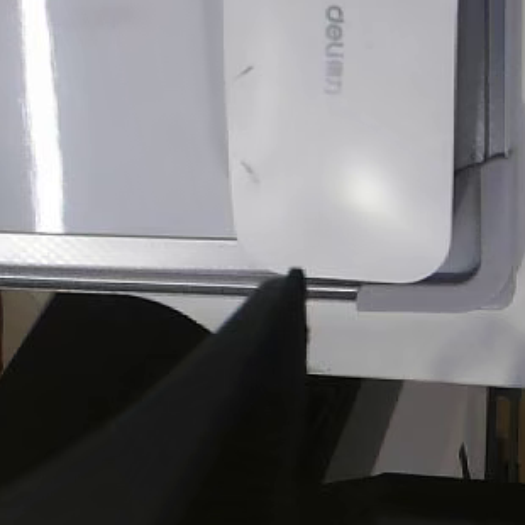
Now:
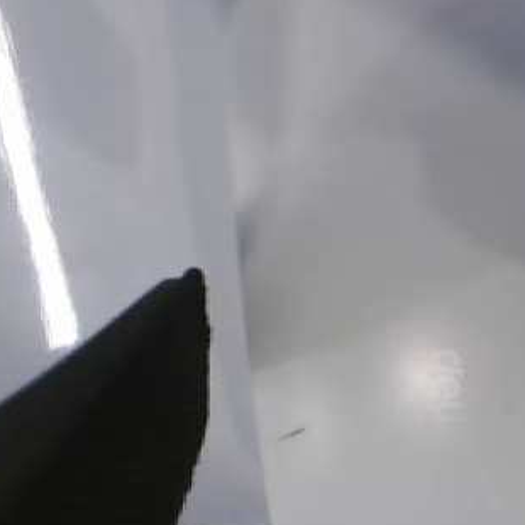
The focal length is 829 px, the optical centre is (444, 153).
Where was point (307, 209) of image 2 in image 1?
out of view
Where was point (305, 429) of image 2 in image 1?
[253, 67]
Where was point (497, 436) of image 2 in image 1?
[365, 73]
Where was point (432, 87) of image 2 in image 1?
out of view
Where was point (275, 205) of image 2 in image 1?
out of view
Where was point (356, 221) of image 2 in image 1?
out of view
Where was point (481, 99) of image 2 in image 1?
out of view
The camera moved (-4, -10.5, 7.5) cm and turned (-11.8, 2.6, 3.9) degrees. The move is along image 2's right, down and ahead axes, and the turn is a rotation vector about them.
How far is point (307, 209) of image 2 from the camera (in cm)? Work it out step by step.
Match in image 1: out of view, so can't triangulate
Estimated depth ≈ 11.6 cm
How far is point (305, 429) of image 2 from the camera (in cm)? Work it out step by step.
Match in image 1: (253, 67)
Lens distortion: small
Corrected for the turn = (253, 67) rotated by (11.8, -2.6, -3.9) degrees = (192, -98)
Shift in y = -98 - 429 = -527 px
Pixels from centre = -98 - 153 = -251 px
Depth = (focal length · move down - pixels from centre · move ahead) / shift = (829 · (-10.5) - (-251) · 7.5) / (-527) = (-8704.5 - (-1882.5)) / (-527) = -6822 / (-527) = 12.9 cm
